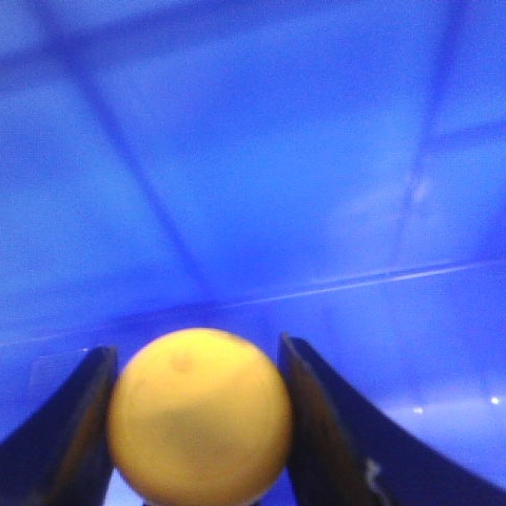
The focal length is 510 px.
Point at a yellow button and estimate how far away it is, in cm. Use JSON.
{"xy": [199, 416], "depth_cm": 9.4}
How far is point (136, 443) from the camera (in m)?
0.092
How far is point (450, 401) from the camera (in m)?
0.156
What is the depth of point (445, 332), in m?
0.165
